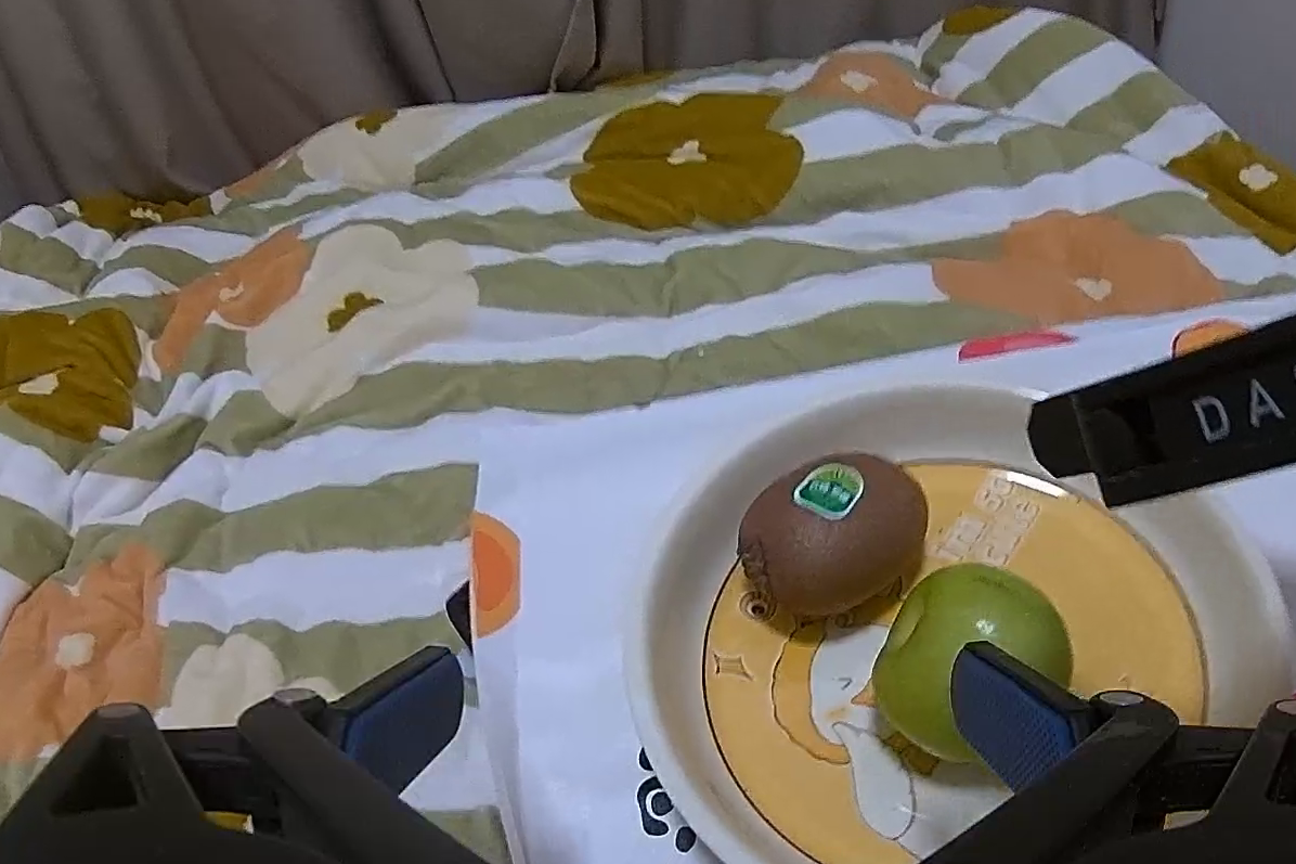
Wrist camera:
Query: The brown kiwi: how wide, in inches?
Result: I'd put it at 2.3 in.
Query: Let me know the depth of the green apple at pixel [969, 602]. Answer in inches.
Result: 7.6 in from the camera.
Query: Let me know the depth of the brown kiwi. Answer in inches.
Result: 9.0 in.
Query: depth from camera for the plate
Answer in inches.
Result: Roughly 8.8 in.
